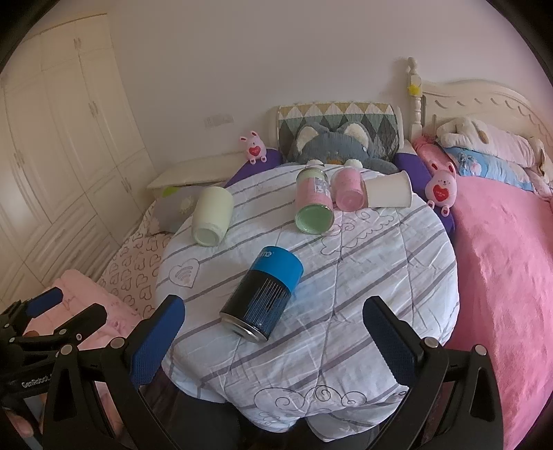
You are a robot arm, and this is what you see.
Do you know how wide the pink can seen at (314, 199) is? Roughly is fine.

Approximately 6cm

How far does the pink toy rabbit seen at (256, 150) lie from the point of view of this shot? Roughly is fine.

Approximately 101cm

